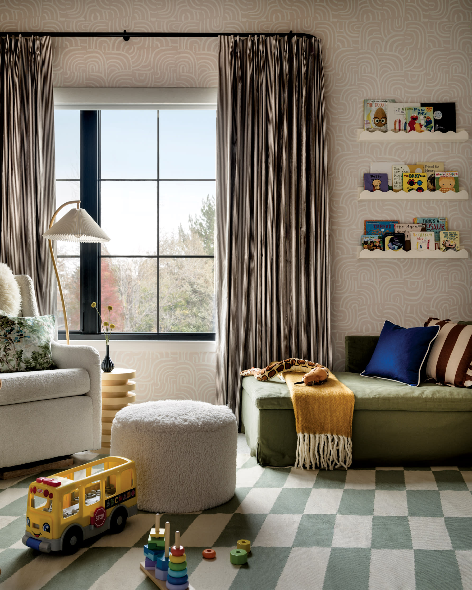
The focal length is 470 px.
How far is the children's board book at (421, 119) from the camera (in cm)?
312.3
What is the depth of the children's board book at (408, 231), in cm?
311.7
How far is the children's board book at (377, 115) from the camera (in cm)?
313.7
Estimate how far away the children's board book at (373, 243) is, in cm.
312.1
